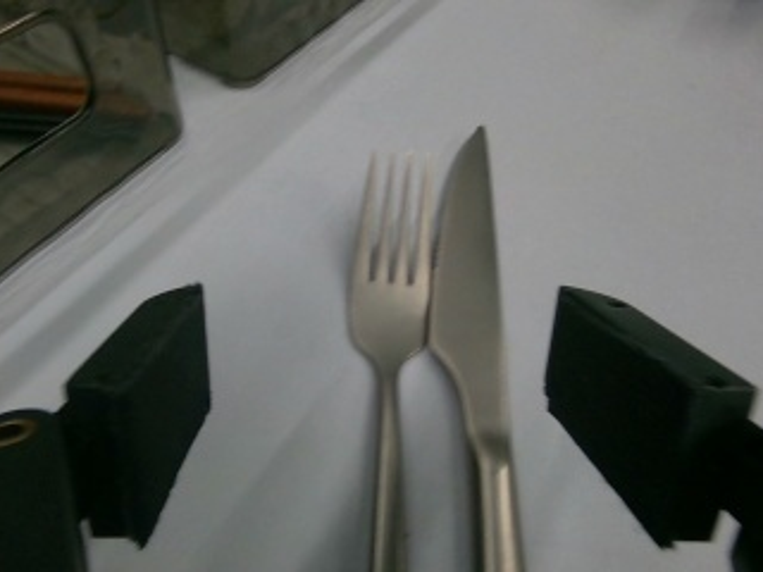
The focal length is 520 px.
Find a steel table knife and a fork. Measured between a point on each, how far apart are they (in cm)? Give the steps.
Steel table knife: pixel (466, 318), depth ≈ 15.3 cm
Fork: pixel (392, 277), depth ≈ 16.3 cm
Gap in the image plane ≈ 2.4 cm
Depth gap = 16.3 - 15.3 = 1.0 cm
Straight-line distance = sqrt(gap in the image plane^2 + depth gap^2) = sqrt(2.4^2 + 1.0^2) = 2.6 cm
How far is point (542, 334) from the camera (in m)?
0.15
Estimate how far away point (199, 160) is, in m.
0.19
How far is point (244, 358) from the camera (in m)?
0.15
